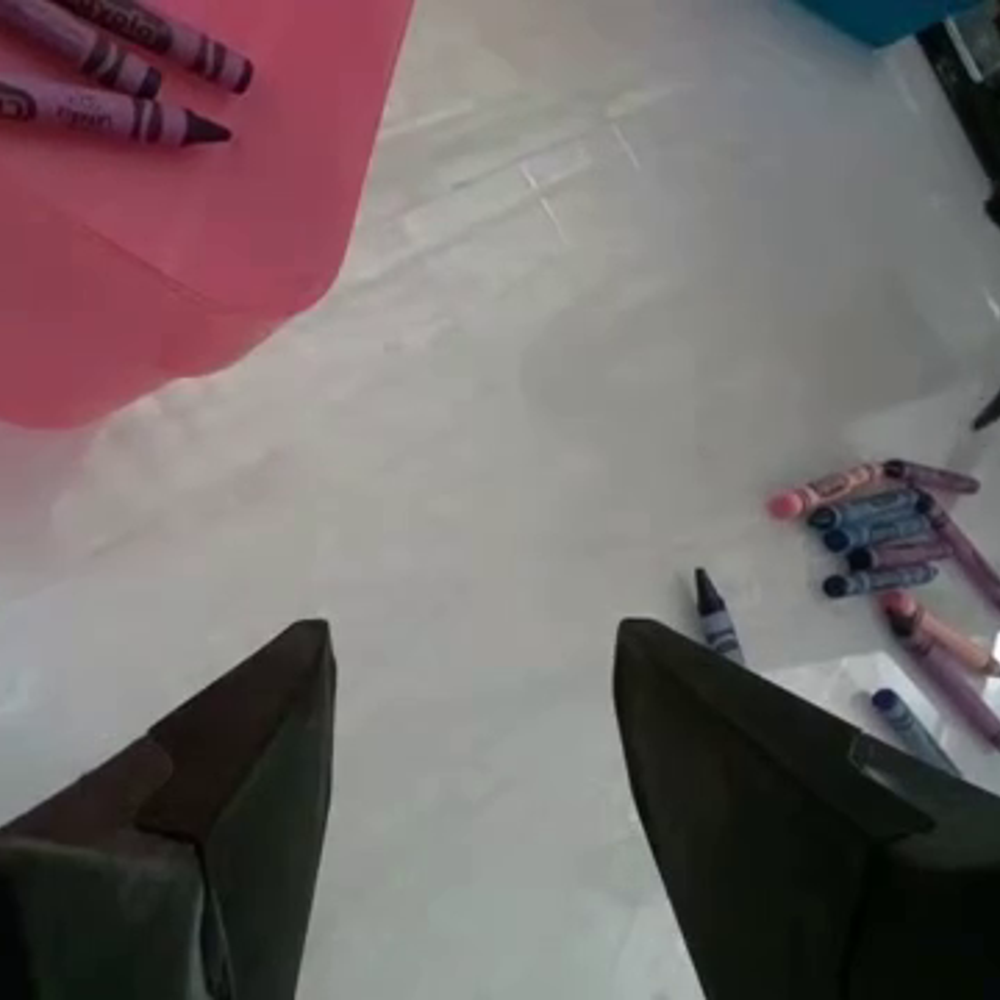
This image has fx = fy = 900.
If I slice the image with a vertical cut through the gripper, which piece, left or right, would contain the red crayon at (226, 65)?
left
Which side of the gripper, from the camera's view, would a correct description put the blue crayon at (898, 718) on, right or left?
right
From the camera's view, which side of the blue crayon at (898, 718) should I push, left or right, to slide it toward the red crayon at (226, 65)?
right
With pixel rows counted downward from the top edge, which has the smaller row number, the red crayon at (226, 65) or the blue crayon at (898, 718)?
the red crayon
